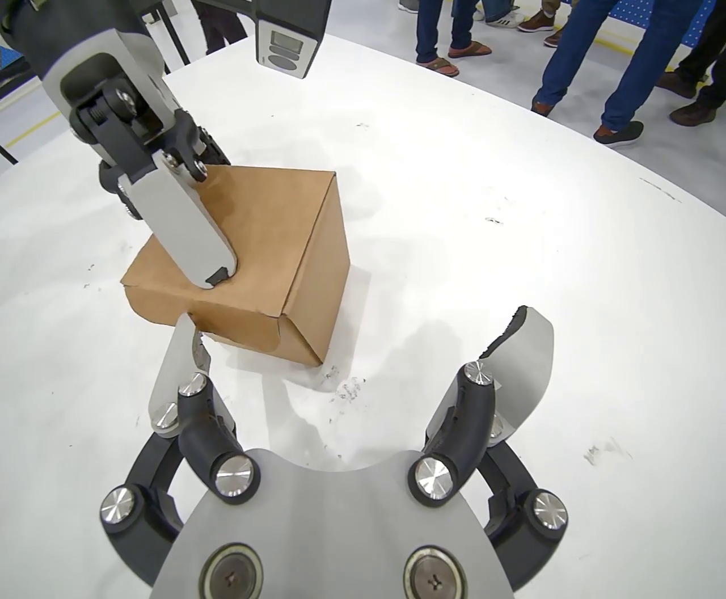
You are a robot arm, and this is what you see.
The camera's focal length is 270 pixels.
which of the surface at (x=300, y=186) and the surface at (x=501, y=459) does the camera see from farther away the surface at (x=300, y=186)
Which lies at the greater depth: the surface at (x=583, y=42) or the surface at (x=180, y=435)? the surface at (x=583, y=42)
How far are the surface at (x=180, y=435) and the surface at (x=501, y=459) from each other? approximately 9.0 centimeters
Please tell me the depth of the surface at (x=355, y=412) as seen from the camera. approximately 15.8 centimeters
Compute the depth of the surface at (x=173, y=157) in camera coordinates. approximately 11.2 centimeters
Find the depth of the surface at (x=572, y=184). approximately 21.7 centimeters
The surface at (x=300, y=186) and the surface at (x=355, y=412): distance? approximately 12.6 centimeters
